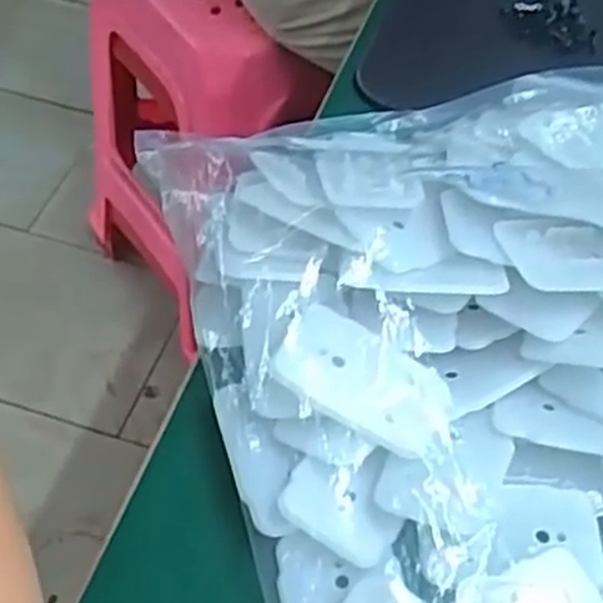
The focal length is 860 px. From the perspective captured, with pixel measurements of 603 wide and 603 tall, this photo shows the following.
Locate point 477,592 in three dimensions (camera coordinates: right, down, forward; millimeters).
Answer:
(61, 101, 292)

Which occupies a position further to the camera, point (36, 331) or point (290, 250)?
point (36, 331)

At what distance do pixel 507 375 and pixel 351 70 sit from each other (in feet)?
0.75

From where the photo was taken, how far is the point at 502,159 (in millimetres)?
390

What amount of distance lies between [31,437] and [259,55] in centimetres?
60.9

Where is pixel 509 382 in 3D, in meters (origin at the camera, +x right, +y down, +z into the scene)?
(0.086, 0.033, 0.351)

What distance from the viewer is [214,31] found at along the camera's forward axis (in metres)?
0.91

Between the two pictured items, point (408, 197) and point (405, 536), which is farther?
point (408, 197)

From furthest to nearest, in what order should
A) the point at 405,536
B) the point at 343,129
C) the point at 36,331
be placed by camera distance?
1. the point at 36,331
2. the point at 343,129
3. the point at 405,536

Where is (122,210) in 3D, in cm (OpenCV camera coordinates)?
(-24.8, -12.6, 120.9)

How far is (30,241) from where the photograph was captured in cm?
135.1

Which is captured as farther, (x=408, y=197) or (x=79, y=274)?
(x=79, y=274)

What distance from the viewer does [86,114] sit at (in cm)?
160.3

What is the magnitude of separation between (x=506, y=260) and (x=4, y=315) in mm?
1043

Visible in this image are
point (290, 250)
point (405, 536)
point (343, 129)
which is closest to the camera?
point (405, 536)

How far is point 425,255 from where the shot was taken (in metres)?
0.36

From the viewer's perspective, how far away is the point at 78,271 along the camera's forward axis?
1330 millimetres

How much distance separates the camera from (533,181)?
0.38 meters

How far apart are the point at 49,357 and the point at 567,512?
102.3cm

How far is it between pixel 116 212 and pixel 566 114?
0.90m

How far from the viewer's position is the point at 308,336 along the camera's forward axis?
338 millimetres

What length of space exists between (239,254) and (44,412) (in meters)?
0.89

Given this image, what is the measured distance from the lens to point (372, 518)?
1.040 feet
